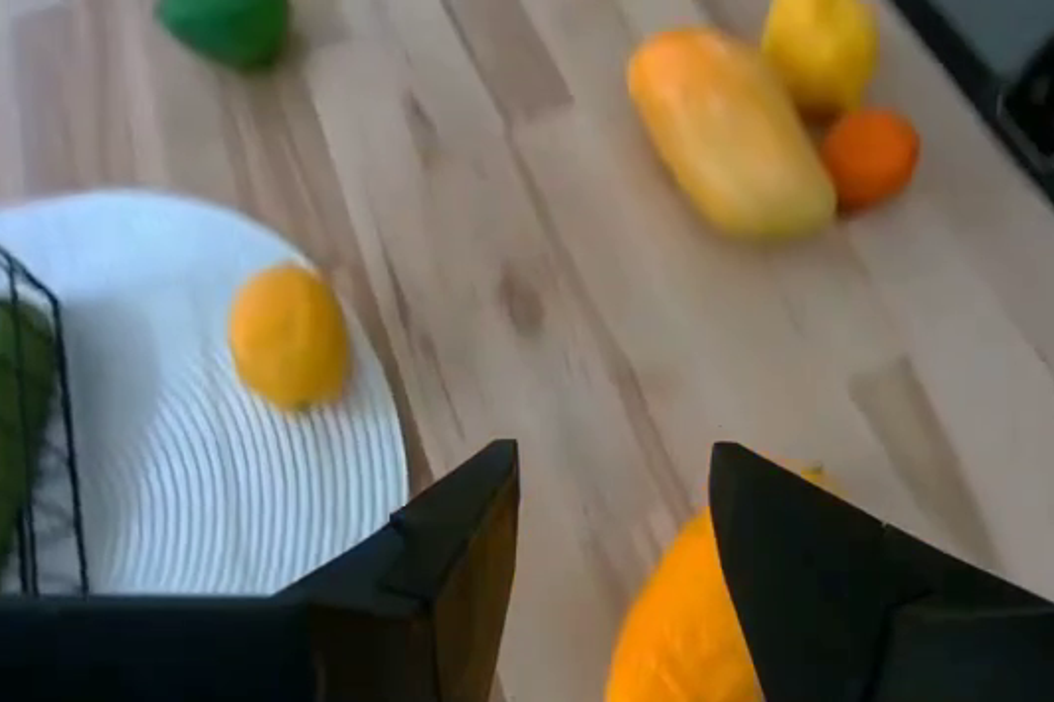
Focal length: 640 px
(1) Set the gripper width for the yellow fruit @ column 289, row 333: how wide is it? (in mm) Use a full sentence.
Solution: The true width of the yellow fruit @ column 289, row 333 is 45mm.
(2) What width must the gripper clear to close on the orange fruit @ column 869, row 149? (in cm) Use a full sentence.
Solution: The real width of the orange fruit @ column 869, row 149 is roughly 4.1cm.
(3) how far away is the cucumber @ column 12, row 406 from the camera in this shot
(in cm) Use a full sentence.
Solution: In this image, the depth of the cucumber @ column 12, row 406 is roughly 28.5cm.
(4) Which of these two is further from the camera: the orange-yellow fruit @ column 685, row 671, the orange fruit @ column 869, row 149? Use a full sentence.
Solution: Of the orange-yellow fruit @ column 685, row 671 and the orange fruit @ column 869, row 149, the camera is farther from the orange fruit.
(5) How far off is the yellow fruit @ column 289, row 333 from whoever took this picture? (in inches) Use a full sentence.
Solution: The yellow fruit @ column 289, row 333 lies at roughly 10.2in from the camera.
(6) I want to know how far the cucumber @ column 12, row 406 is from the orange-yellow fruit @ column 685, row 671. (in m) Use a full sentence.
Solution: The distance separating the cucumber @ column 12, row 406 and the orange-yellow fruit @ column 685, row 671 is roughly 0.309m.
